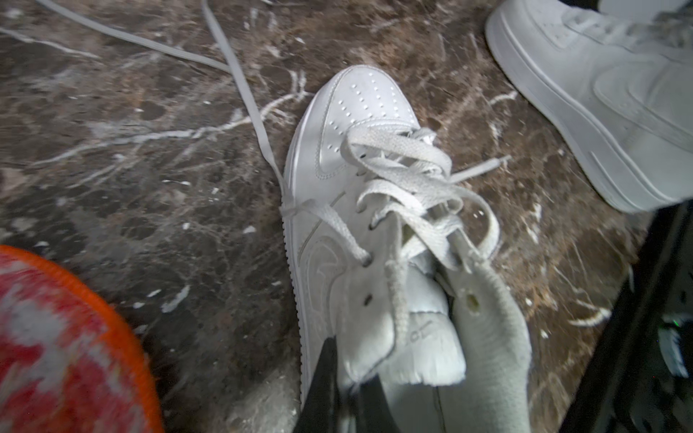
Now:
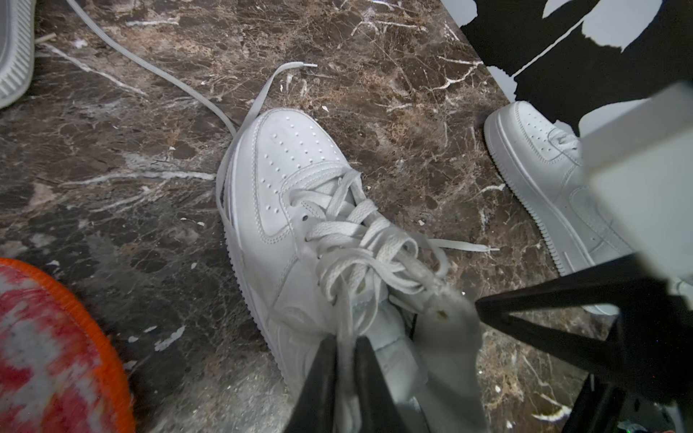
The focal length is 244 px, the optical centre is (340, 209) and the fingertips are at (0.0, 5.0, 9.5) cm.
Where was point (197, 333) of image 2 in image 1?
[203, 291]
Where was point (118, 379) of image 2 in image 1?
[128, 341]
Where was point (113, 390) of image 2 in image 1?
[125, 353]
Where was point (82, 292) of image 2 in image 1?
[77, 268]
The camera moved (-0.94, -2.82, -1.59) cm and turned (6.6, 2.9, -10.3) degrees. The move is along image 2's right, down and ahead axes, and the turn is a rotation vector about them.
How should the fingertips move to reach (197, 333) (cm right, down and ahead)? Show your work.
Same point in image 1: (203, 291)
Lens distortion: small
Without the rotation = (203, 291) rotated by (-6.6, -2.9, 10.3) degrees = (164, 297)
Shift in y = 297 - 333 = -36 px
Pixels from centre = 297 - 209 = 88 px
Depth = (focal length * move down - pixels from centre * move ahead) / shift = (244 * (-2.82) - 88 * (-1.59)) / (-36) = (-688.08 - (-139.92)) / (-36) = -548.16 / (-36) = 15.2 cm
Right of the camera ~ -8.9 cm
Down from the camera ~ 7.3 cm
From the fingertips = (right, down, depth) - fingertips = (-8.9, 7.3, 15.2) - (0.0, 5.0, 9.5) = (-8.9, 2.3, 5.7) cm
Would the fingertips close on that exact spot? no
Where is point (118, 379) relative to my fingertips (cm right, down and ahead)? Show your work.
Same point in image 1: (128, 341)
Lens distortion: small
Without the rotation = (128, 341) rotated by (-6.6, -2.9, 10.3) degrees = (64, 340)
Shift in x = 64 - 118 = -54 px
Pixels from centre = 64 - 340 = -276 px
Depth = (focal length * move right - pixels from centre * move ahead) / shift = (244 * (-0.94) - (-276) * (-1.59)) / (-54) = (-229.36 - 438.84) / (-54) = -668.2 / (-54) = 12.4 cm
Right of the camera ~ -11.3 cm
Down from the camera ~ 8.1 cm
From the fingertips = (right, down, depth) - fingertips = (-11.3, 8.1, 12.4) - (0.0, 5.0, 9.5) = (-11.3, 3.1, 2.9) cm
Would the fingertips close on that exact spot? no
